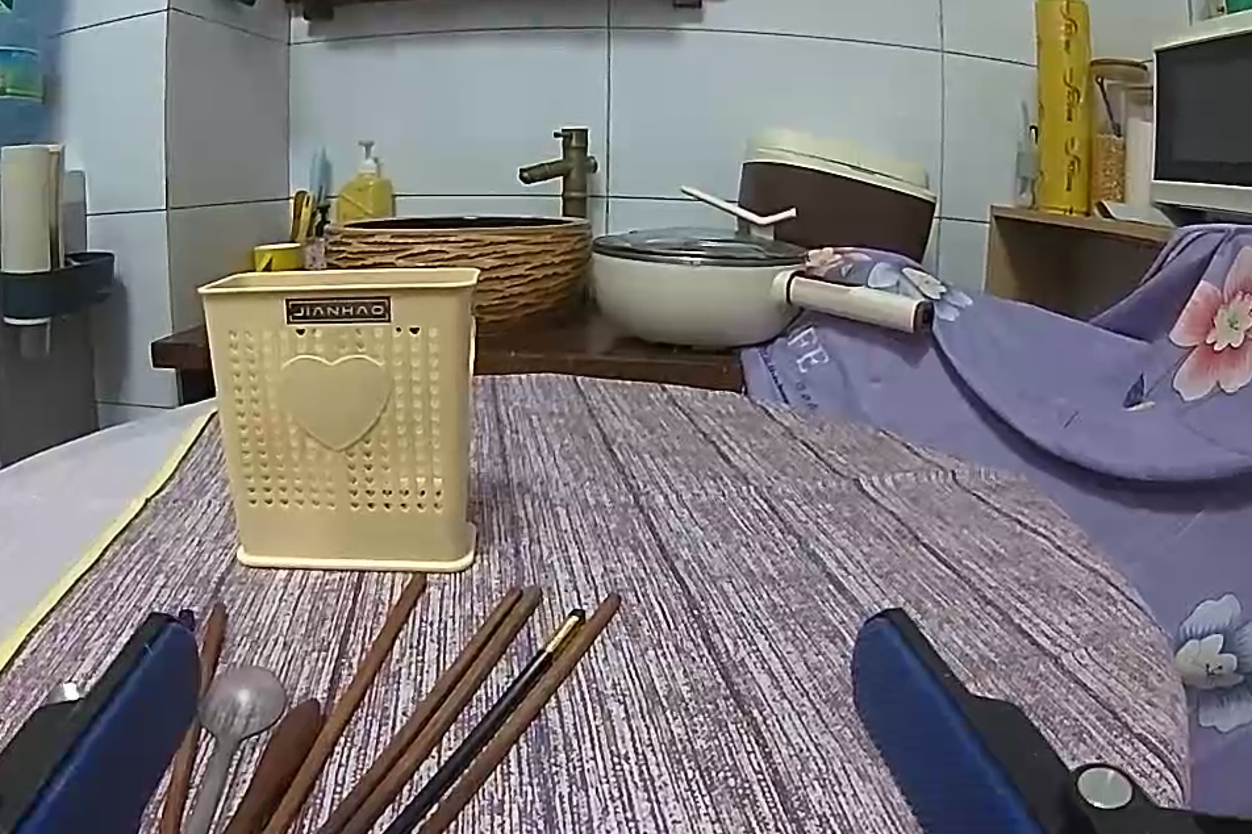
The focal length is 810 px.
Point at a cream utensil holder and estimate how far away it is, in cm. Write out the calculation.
Position in the image: (341, 378)
Edges: (220, 419), (470, 419)
Size in the image = 470 − 220 = 250 px
Actual size ≈ 13.2 cm
Depth = focal length × actual size / size in the image = 810 × 13.2 / 250 = 42.8 cm
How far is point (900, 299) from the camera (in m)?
0.814
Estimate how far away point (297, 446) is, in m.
0.409
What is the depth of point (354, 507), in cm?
41.8
